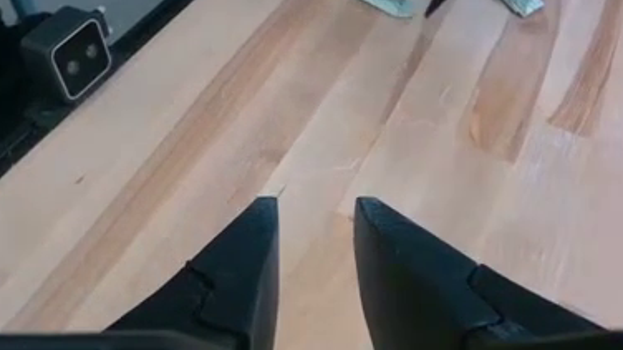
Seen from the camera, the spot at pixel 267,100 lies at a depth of 37.4 cm.
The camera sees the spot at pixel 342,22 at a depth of 43.1 cm.
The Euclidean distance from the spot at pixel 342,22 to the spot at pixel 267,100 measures 10.6 cm.
